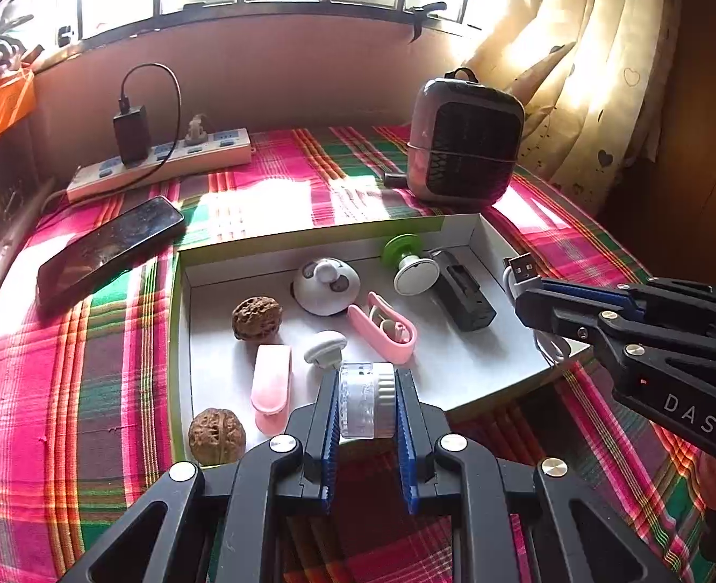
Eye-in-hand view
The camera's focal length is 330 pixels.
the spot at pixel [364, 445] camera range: 13.7 centimetres.
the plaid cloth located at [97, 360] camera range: 17.0 centimetres.
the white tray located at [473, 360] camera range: 20.1 centimetres.
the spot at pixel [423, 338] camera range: 21.1 centimetres.
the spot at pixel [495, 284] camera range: 25.4 centimetres.
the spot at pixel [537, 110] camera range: 53.4 centimetres.
